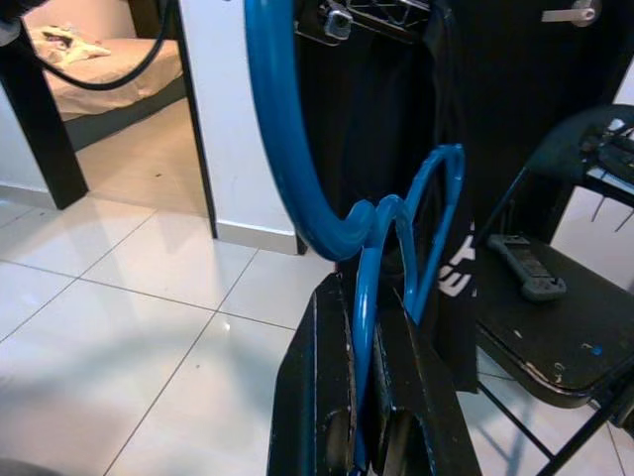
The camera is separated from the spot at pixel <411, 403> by 6.4 centimetres.
